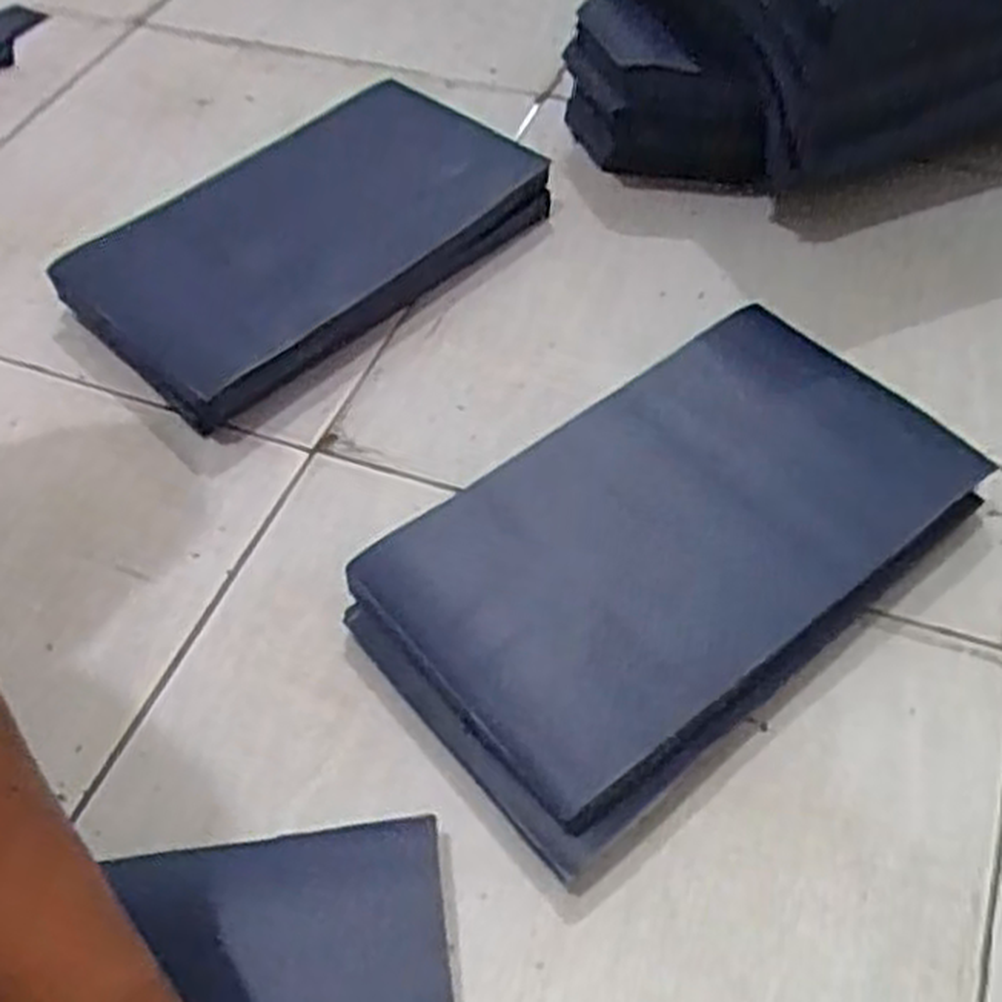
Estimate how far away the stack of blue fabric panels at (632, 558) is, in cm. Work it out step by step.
Edge pixels: (452, 758), (868, 374)
Actual size ≈ 29.6 cm
Size in pixels = √((868 - 452)² + (758 - 374)²) = 566 px
Focal length ≈ 1030 px
Distance = focal length · actual size / size in pixels = 1030 · 29.6 / 566 = 53.9 cm
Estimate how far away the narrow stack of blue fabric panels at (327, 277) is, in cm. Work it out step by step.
Edge pixels: (121, 359), (483, 125)
Actual size ≈ 30.1 cm
Size in pixels = √((483 - 121)² + (359 - 125)²) = 431 px
Distance = focal length · actual size / size in pixels = 1030 · 30.1 / 431 = 71.9 cm
